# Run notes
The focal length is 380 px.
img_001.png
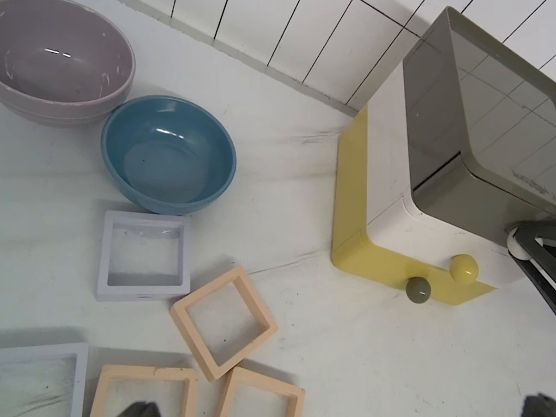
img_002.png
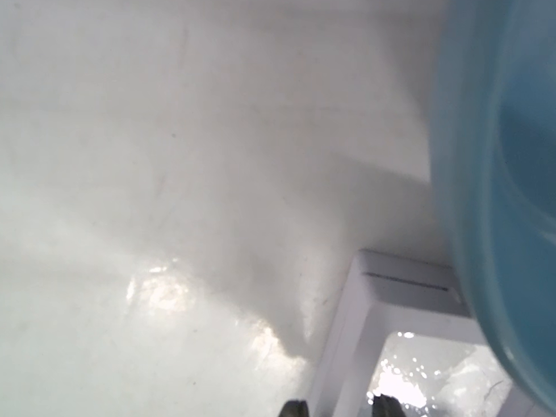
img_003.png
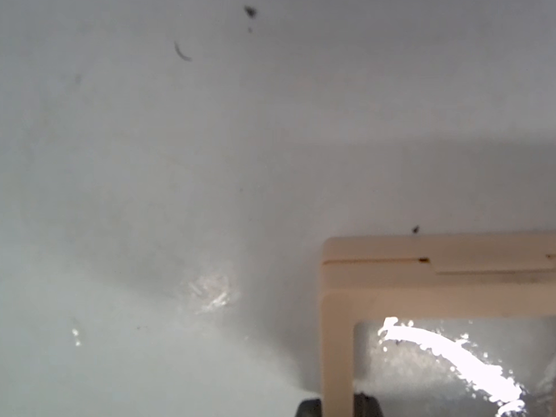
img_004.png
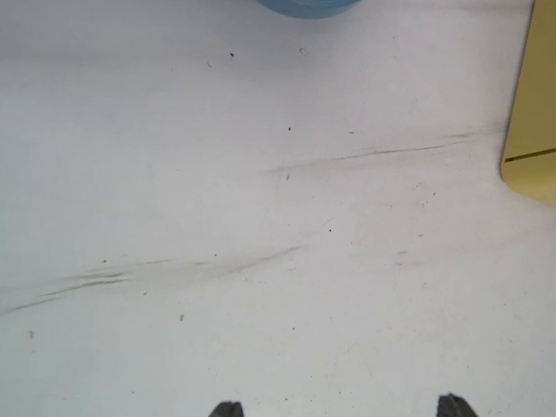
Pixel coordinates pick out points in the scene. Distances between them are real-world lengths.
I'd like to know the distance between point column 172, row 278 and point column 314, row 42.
Roughly 0.164 meters in a straight line.
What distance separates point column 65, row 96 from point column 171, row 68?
Estimated: 0.057 meters.
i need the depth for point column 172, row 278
Maybe 0.230 meters.
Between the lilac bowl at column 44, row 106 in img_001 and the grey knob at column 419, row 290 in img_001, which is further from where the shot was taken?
The grey knob is the more distant one.
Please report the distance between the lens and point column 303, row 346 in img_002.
The depth is 0.106 meters.
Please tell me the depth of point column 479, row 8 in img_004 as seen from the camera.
Roughly 0.275 meters from the viewpoint.
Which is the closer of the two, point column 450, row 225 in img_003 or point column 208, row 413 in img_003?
Closer: point column 450, row 225 in img_003
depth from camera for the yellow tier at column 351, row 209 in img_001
It's roughly 0.430 meters from the lens.
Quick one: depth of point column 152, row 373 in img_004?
Roughly 0.228 meters.
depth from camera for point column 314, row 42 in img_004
Looks like 0.247 meters.
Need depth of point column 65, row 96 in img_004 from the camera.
Roughly 0.221 meters from the viewpoint.
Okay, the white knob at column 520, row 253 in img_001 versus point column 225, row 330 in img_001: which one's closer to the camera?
The white knob at column 520, row 253 in img_001.
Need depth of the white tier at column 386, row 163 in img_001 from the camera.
Depth: 0.384 meters.
